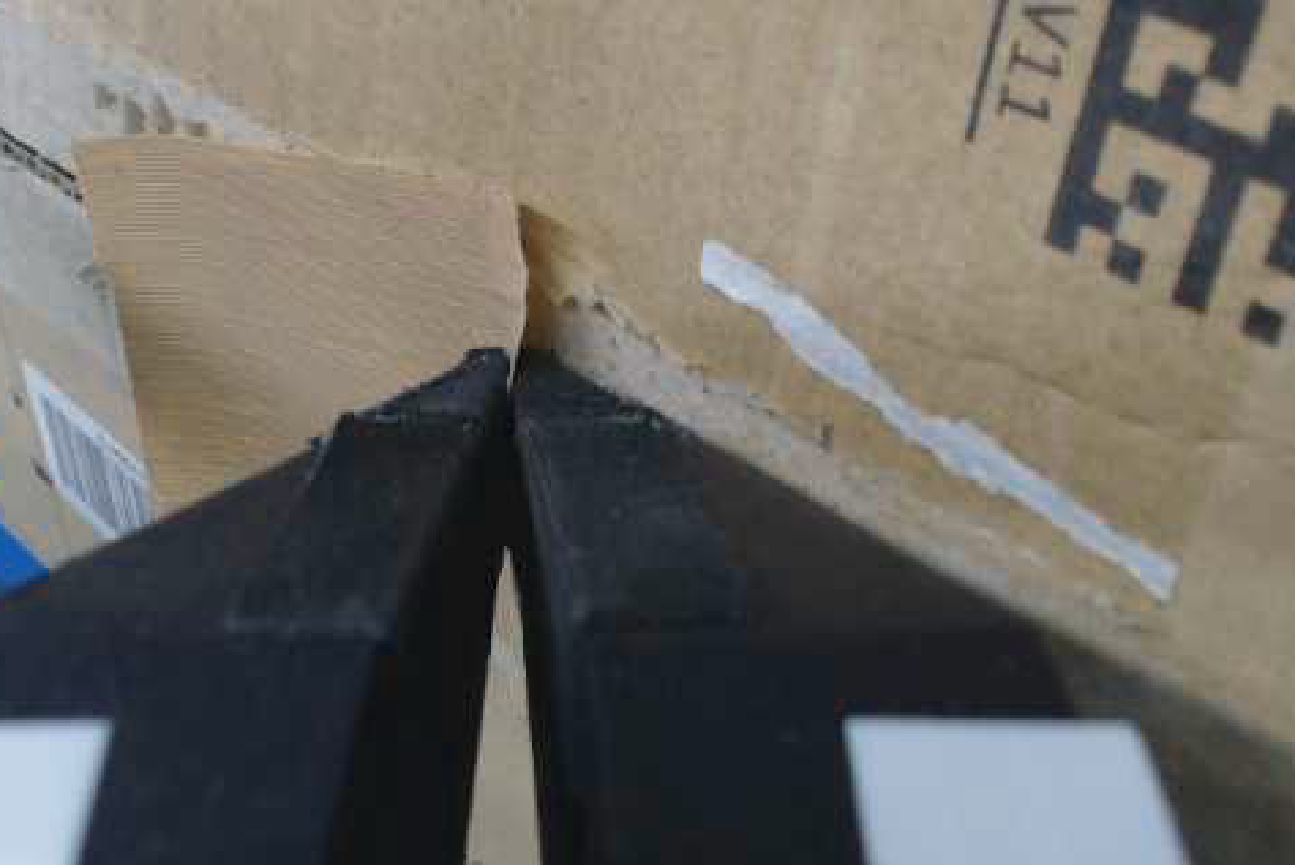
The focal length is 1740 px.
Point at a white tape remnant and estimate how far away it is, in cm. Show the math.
Pixel: (999, 470)
Edges: (701, 258), (1171, 595)
Size in pixels = √((1171 - 701)² + (595 - 258)²) = 578 px
Physical size ≈ 3.4 cm
Depth = focal length · physical size / size in pixels = 1740 · 3.4 / 578 = 10.2 cm
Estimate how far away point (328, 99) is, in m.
0.135
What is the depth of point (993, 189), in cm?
9.0
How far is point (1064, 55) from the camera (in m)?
0.085
